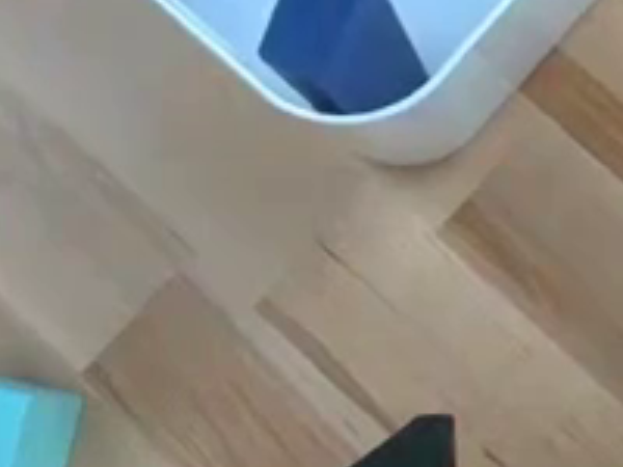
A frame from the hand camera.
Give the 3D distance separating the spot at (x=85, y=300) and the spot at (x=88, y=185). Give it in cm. 3.1 cm
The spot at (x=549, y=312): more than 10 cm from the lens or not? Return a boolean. True
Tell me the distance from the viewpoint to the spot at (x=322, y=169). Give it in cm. 27.6 cm
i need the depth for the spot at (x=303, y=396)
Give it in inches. 10.5 in
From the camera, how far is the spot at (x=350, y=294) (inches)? 10.6 in
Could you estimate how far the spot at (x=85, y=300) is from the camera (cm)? 28.5 cm
